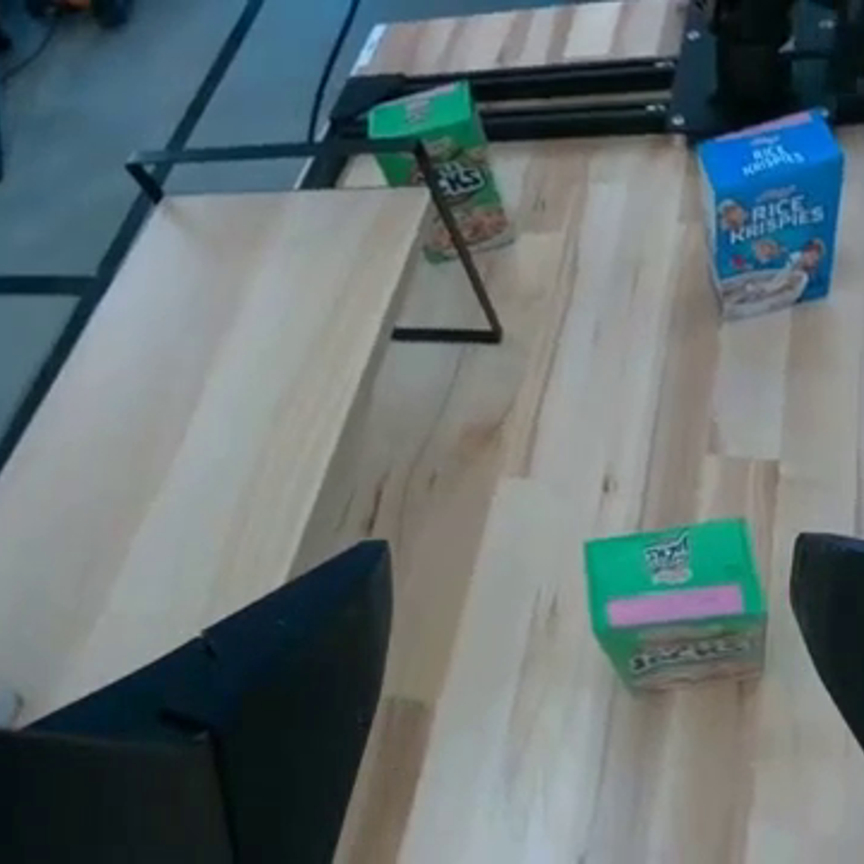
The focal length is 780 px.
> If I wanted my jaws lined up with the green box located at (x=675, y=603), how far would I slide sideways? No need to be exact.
For the green box located at (x=675, y=603): 5 cm right.
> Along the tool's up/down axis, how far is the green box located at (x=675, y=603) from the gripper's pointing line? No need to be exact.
Approximately 12 cm down.
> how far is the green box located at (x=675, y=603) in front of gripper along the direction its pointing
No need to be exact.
Around 18 cm to go.
